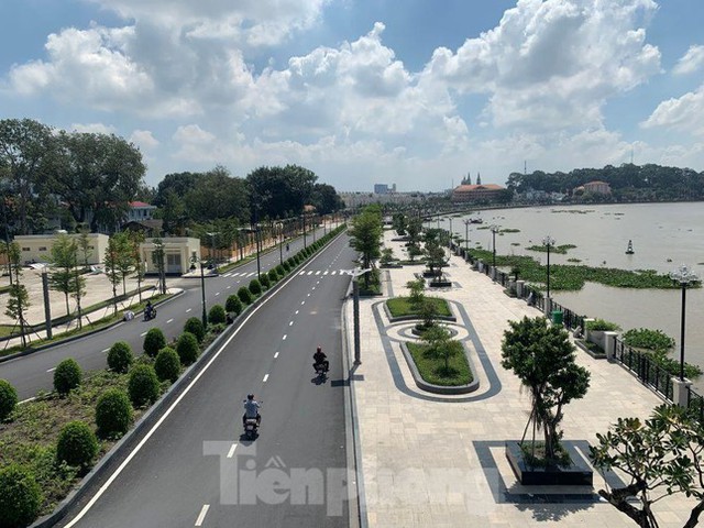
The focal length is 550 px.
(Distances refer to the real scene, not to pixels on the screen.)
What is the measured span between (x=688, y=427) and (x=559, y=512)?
18.9 feet

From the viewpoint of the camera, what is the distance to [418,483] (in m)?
13.2

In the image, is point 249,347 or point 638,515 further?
point 249,347

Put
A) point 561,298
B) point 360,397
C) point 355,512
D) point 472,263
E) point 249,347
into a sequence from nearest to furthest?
point 355,512 → point 360,397 → point 249,347 → point 561,298 → point 472,263

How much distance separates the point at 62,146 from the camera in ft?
243

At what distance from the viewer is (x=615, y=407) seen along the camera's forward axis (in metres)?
17.7

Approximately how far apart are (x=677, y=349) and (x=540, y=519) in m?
19.7

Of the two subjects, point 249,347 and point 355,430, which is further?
point 249,347

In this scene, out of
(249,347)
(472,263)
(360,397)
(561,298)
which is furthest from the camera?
(472,263)

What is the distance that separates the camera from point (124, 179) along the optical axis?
79250mm

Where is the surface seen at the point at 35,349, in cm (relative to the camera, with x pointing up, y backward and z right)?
(-439, -2811, -1627)

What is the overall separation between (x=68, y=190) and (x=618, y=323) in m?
72.8

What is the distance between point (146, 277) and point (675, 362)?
46028 millimetres

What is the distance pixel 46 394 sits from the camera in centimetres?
2034

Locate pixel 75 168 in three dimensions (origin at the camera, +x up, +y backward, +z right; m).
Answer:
(13.33, -76.56, -38.76)

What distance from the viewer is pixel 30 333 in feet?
104

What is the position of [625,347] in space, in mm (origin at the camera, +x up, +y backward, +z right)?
(-3781, -24875, 12443)

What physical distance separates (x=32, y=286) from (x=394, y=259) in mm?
36981

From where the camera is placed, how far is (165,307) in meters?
38.6

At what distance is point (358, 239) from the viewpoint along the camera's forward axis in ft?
154

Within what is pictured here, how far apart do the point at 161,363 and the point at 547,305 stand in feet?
70.4

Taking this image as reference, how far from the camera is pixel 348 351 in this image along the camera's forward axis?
25.1m

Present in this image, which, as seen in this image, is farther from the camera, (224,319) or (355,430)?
(224,319)
